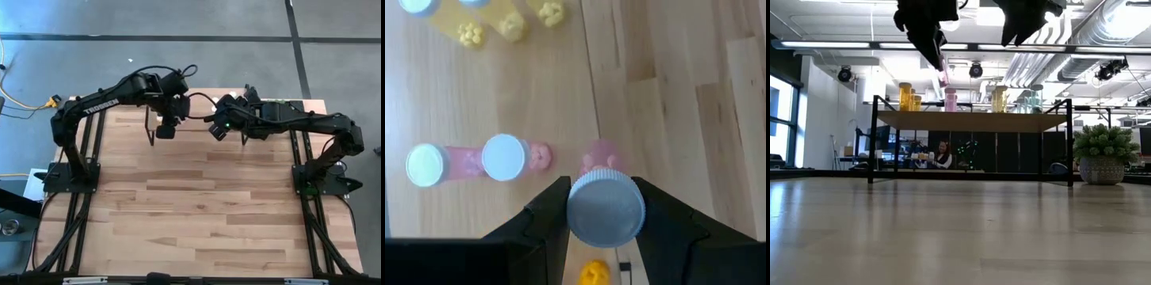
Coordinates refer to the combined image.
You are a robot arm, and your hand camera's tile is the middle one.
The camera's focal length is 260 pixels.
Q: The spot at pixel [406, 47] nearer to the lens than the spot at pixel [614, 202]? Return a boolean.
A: False
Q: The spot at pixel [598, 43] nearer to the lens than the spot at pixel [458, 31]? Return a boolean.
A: False
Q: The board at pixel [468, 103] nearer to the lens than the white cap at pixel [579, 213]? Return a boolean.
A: False
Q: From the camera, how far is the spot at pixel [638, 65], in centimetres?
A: 33.6 cm
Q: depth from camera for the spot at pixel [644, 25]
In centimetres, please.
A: 33.7 cm
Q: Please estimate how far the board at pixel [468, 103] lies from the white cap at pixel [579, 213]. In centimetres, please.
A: 17.2 cm
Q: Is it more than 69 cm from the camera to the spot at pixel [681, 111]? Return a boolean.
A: False
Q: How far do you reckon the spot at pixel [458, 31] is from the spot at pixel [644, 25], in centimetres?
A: 23.6 cm
